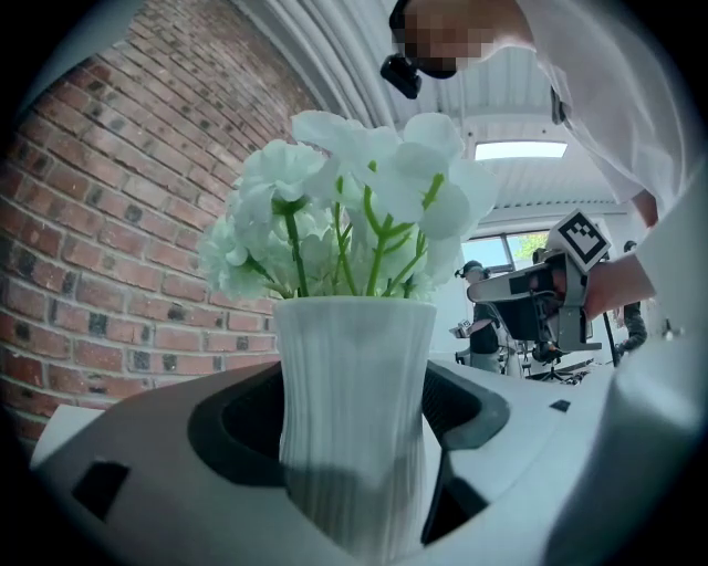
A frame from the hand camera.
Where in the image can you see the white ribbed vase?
(x=355, y=420)
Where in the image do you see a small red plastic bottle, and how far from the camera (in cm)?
I can't find the small red plastic bottle in this picture.
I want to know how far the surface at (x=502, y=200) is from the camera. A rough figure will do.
225 cm
